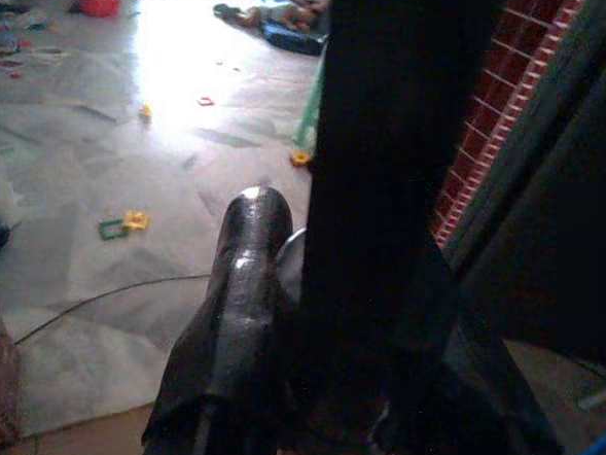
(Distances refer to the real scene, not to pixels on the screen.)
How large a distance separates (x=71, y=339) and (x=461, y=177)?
3.017 ft

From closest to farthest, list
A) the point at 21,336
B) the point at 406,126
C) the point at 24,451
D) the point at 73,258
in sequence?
the point at 406,126
the point at 24,451
the point at 21,336
the point at 73,258

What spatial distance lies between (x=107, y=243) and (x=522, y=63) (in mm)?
1067

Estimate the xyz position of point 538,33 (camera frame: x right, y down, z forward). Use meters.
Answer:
(0.391, -0.323, 0.708)

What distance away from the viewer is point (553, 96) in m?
0.750

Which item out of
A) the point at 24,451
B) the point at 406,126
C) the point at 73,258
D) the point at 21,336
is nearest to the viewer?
the point at 406,126

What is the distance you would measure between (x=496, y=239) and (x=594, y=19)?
0.464 metres

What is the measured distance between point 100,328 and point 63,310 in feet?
0.341

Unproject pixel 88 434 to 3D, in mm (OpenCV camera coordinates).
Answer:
(-413, 400, 802)

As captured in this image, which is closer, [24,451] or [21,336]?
[24,451]

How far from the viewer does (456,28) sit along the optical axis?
0.158 ft

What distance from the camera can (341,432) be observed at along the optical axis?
2.51 inches

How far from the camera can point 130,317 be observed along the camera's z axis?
0.999 metres

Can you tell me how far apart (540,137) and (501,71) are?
14.8cm

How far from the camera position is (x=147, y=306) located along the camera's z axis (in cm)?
103.3

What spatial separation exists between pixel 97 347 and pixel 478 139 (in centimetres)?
92.2

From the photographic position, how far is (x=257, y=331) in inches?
2.44

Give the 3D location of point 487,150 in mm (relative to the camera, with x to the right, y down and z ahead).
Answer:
(356, -149, 822)

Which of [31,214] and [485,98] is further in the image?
[31,214]

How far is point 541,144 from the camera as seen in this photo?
32.27 inches

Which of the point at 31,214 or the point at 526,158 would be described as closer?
the point at 526,158

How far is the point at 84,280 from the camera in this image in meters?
1.052

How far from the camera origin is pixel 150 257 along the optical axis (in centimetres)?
115.1
